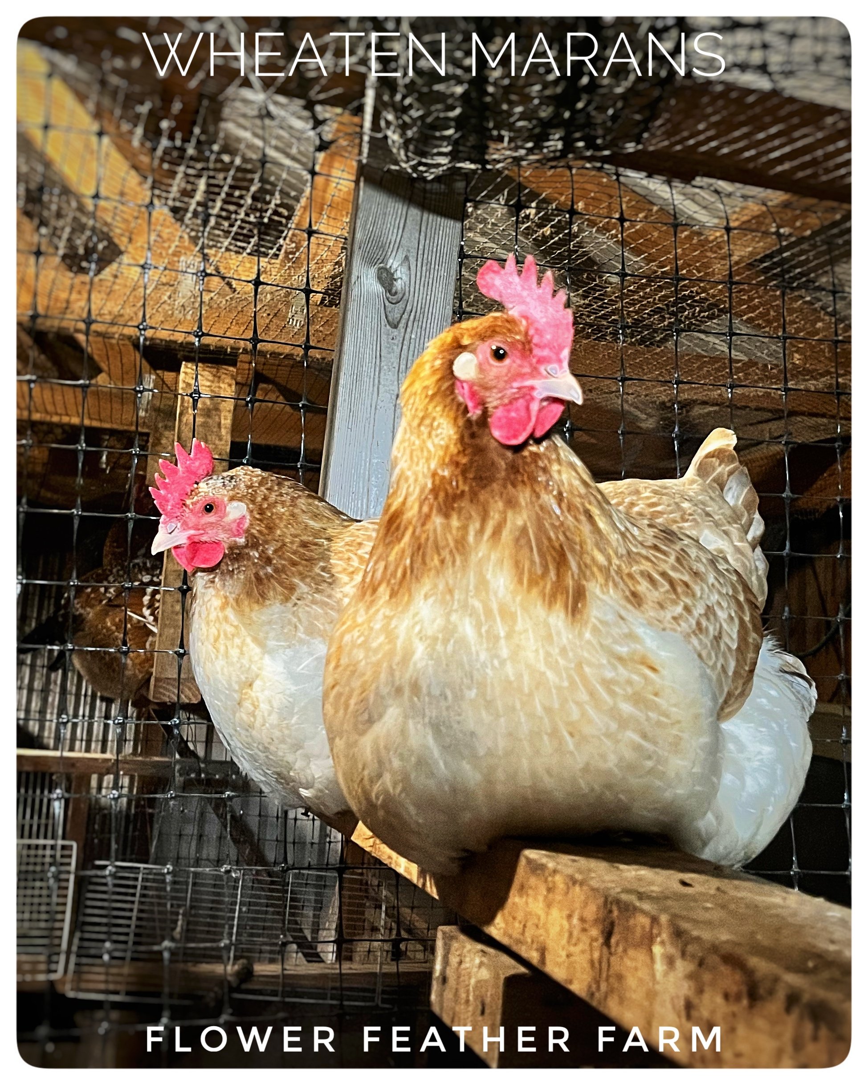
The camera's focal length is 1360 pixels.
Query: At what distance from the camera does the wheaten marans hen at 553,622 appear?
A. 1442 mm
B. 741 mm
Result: B
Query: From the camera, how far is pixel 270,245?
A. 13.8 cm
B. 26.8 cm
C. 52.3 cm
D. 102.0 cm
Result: D
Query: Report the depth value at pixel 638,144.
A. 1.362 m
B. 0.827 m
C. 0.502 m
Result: B
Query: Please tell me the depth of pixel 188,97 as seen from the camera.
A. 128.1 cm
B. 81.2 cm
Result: B
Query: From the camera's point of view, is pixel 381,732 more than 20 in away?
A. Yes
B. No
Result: A
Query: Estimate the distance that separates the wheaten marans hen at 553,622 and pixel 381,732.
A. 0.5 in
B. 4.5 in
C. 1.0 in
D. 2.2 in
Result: B
